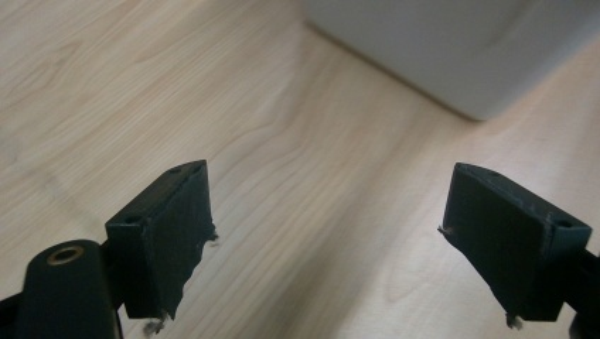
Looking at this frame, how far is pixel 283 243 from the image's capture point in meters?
0.175

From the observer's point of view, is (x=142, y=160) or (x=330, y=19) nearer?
(x=142, y=160)

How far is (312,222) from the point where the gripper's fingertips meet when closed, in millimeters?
70

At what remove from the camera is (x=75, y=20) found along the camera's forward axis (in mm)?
242

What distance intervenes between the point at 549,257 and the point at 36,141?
0.881 ft

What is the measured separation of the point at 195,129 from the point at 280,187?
0.070 m

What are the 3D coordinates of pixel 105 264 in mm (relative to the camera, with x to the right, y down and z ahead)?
(-40, 20, 63)

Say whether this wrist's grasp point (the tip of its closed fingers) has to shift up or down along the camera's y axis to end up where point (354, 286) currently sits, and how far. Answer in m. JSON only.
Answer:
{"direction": "down", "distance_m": 0.055}

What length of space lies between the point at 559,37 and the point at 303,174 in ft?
0.464

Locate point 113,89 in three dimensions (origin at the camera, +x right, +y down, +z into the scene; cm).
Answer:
(-13.2, -5.7, 21.6)

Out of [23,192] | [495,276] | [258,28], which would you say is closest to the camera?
[495,276]

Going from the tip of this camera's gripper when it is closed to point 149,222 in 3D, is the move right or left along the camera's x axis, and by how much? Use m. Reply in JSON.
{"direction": "left", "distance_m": 0.042}

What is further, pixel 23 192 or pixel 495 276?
pixel 23 192

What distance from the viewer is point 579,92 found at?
21.1 centimetres

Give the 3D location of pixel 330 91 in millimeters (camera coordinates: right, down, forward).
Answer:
(21, -55, 213)

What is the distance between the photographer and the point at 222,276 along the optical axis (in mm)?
168

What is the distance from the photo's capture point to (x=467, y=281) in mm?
165

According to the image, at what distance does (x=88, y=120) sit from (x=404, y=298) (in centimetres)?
22.8

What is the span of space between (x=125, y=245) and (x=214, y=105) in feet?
0.520

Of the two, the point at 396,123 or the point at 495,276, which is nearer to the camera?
the point at 495,276

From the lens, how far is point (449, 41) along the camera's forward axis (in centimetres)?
17.1

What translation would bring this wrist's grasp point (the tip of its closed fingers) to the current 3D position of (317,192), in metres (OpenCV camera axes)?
(0.001, 0.006, 0.072)

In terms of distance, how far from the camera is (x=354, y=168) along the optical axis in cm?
19.1

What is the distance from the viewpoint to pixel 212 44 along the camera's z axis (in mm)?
230

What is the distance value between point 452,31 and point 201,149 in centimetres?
16.2

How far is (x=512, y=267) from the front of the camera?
73mm

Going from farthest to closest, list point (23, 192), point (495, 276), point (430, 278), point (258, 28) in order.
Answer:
point (258, 28)
point (23, 192)
point (430, 278)
point (495, 276)
